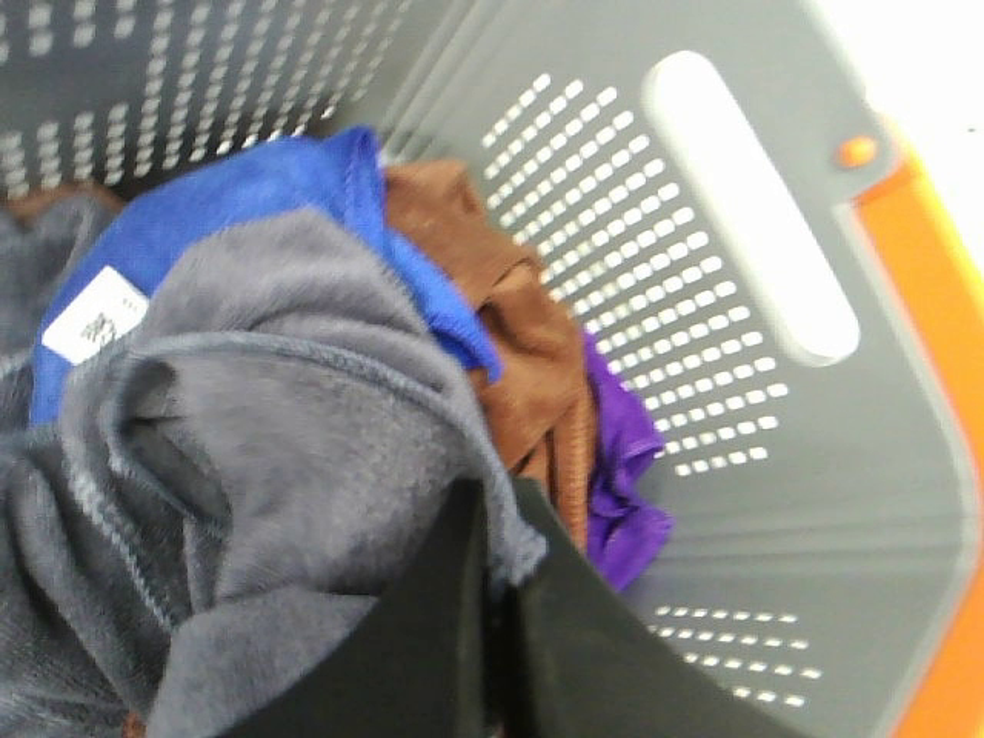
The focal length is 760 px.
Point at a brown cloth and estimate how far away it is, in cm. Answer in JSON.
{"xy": [538, 408], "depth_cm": 27.0}
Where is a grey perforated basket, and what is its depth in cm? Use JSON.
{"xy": [807, 580], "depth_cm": 25.8}
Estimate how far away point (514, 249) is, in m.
0.29
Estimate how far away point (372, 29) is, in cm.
25.9
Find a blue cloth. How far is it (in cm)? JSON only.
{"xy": [332, 176], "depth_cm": 26.0}
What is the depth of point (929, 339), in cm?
23.0
